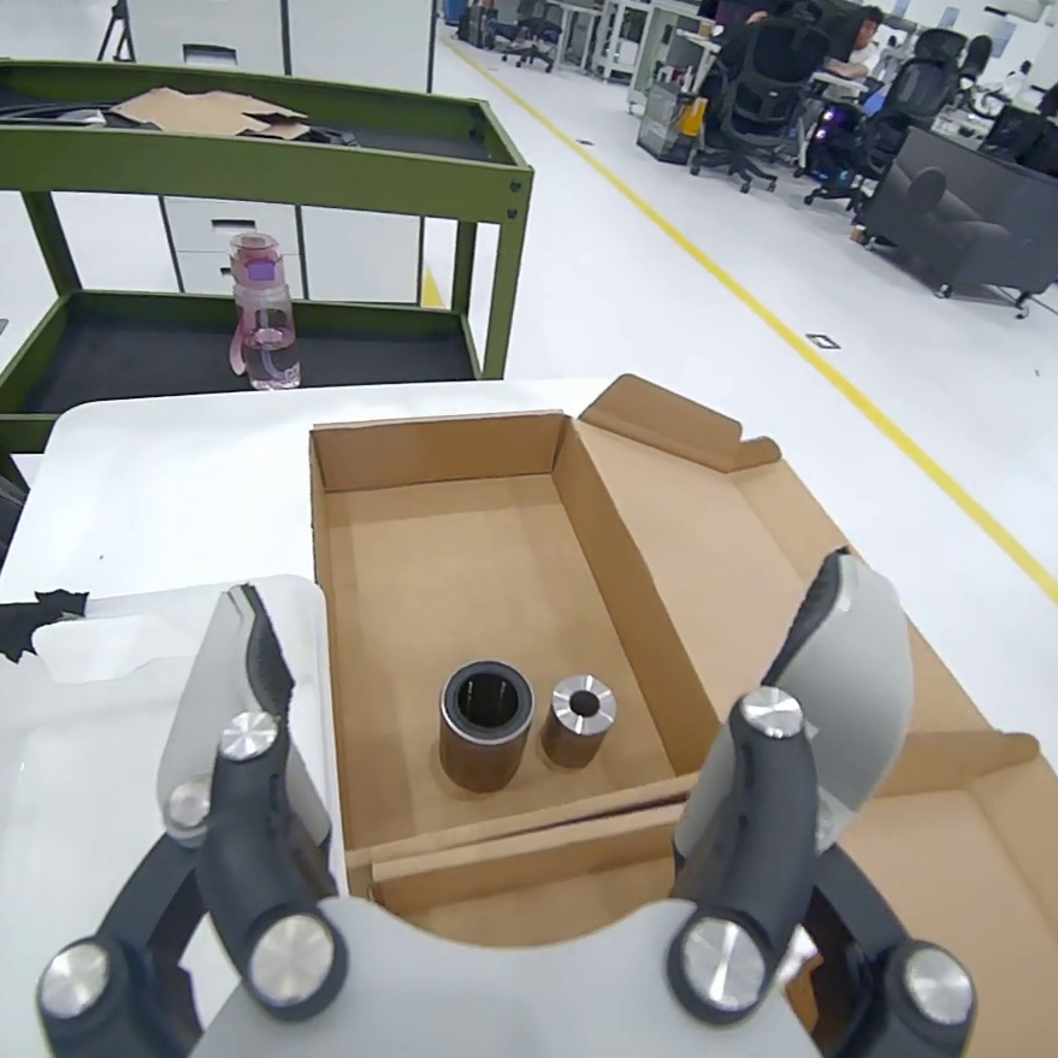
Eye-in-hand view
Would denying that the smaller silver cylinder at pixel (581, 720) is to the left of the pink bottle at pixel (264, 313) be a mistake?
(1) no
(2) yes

(1)

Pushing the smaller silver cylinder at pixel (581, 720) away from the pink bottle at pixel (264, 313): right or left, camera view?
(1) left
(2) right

(2)

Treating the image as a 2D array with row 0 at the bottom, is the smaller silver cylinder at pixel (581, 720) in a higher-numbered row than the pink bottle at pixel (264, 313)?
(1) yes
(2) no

(2)

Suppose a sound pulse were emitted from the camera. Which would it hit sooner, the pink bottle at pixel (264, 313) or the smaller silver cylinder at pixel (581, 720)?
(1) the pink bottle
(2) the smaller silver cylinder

(2)

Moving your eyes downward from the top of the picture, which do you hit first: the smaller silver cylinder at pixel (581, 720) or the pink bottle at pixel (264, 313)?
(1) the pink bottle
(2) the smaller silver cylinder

(1)

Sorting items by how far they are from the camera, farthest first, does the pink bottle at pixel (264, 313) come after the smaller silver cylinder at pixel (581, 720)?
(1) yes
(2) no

(2)

